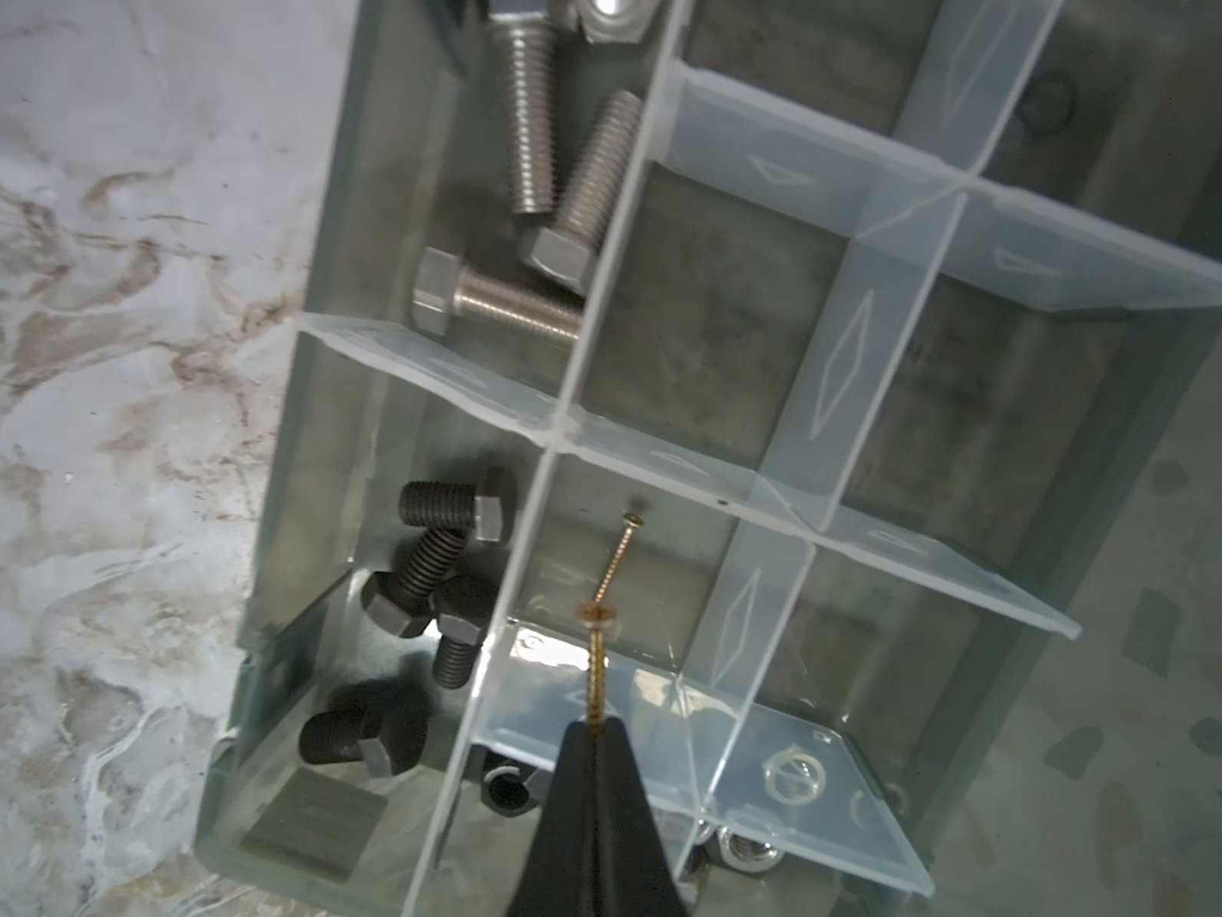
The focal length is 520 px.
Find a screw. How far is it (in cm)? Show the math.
Location: (557, 250)
Edge pixels: (550, 278), (612, 92)
Size in pixels = √((612 − 550)² + (278 − 92)²) = 196 px
True size ≈ 5.0 cm
Depth = focal length × true size ÷ size in pixels = 520 × 5.0 ÷ 196 = 13.3 cm
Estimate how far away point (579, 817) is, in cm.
7.0
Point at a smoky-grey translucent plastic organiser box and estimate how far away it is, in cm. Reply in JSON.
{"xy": [695, 733], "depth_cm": 15.0}
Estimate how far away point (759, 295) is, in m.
0.159
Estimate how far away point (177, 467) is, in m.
0.179
